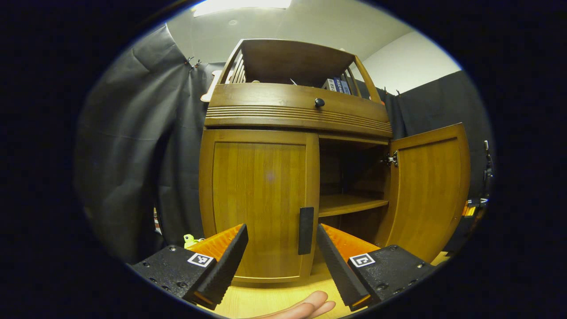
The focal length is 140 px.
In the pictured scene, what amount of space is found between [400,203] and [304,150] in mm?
328

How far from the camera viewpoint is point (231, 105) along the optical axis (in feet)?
0.955

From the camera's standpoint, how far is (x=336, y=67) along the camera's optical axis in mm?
555

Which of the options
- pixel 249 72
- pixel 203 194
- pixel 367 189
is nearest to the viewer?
pixel 203 194

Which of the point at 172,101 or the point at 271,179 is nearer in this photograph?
the point at 271,179

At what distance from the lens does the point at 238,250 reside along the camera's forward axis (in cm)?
10.4

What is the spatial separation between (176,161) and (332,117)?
0.675 metres

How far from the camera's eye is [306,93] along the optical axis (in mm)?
327

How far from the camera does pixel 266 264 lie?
0.268 m

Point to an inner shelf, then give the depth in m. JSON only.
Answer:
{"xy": [350, 204], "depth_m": 0.371}

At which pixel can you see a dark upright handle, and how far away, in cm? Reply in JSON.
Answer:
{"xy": [305, 230], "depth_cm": 26.0}

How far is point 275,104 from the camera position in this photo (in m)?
0.306

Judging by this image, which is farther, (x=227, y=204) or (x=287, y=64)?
(x=287, y=64)

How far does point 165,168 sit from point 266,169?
54.3 centimetres

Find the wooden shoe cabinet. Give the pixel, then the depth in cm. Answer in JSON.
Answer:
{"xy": [266, 111], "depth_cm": 30.0}

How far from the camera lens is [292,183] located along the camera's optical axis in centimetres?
29.7

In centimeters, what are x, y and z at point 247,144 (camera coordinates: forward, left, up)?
(28.8, 7.5, 3.9)

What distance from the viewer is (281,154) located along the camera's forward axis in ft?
0.976

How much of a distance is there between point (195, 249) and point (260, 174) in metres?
0.219

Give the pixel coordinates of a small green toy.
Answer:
(190, 240)

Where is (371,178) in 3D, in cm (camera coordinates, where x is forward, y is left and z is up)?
(42.2, -30.9, -7.0)

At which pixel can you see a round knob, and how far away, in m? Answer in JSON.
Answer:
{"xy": [319, 103], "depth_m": 0.309}
